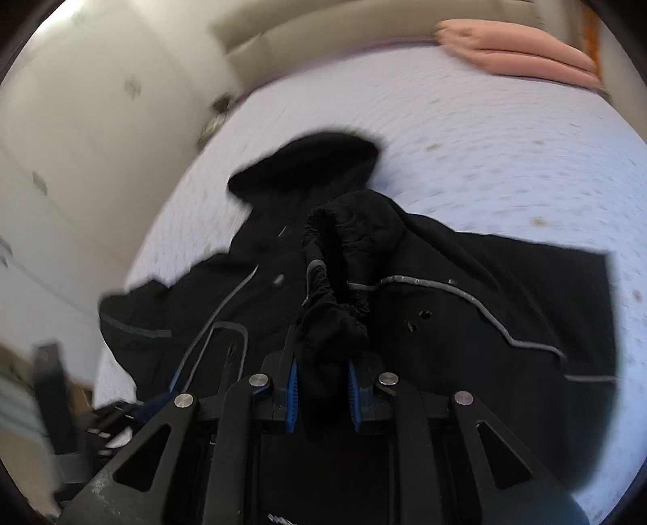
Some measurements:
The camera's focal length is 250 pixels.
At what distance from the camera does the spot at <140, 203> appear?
Close to 118.7 cm.
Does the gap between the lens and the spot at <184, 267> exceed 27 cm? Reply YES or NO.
YES
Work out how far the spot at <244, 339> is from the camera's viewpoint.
Approximately 30.4 cm.
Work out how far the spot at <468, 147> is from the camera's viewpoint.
It's roughly 36.0 cm from the lens.
